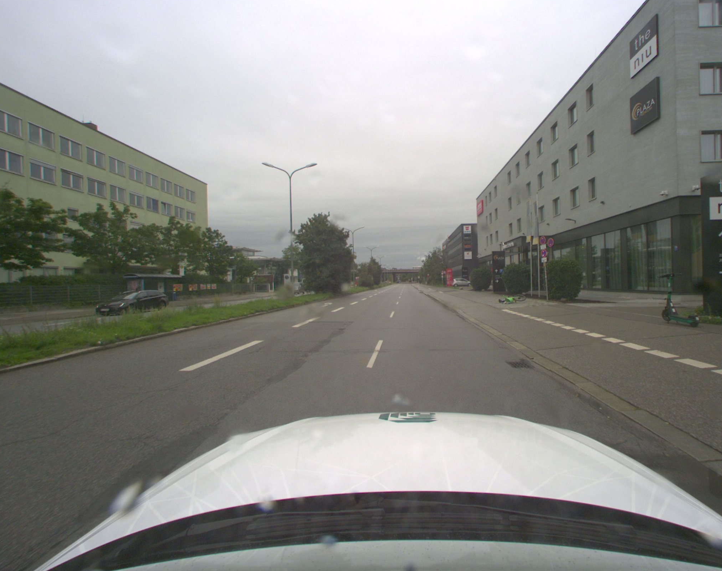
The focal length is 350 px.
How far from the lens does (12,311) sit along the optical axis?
2447cm

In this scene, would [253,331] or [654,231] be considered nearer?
[253,331]

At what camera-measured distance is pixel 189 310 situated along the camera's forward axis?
1578 cm

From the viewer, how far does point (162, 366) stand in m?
7.02

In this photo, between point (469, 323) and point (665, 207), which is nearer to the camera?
point (469, 323)

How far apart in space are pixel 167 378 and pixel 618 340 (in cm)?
864

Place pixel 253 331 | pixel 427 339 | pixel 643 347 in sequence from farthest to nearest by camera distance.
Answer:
1. pixel 253 331
2. pixel 427 339
3. pixel 643 347

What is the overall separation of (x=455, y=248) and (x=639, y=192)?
60.4 m

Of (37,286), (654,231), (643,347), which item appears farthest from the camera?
(37,286)

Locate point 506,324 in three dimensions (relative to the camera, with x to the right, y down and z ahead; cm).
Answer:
(467, 123, 1052)

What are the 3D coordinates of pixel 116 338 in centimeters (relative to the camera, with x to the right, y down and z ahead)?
(-593, 129, 938)

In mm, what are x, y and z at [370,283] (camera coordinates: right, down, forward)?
(2296, -428, 69530)

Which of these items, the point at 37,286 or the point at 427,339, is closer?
the point at 427,339

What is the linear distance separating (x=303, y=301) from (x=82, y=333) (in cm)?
1533

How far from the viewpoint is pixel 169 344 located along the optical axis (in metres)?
9.51

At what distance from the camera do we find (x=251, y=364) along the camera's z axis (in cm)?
695

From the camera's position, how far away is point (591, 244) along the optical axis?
22.2 metres

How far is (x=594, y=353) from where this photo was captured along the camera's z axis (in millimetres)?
6003

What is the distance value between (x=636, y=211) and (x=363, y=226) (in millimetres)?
42711

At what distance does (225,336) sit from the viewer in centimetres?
1035

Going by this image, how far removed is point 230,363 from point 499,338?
6244 millimetres

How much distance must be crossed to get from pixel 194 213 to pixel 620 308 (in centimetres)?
6247

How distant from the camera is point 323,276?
33.9m
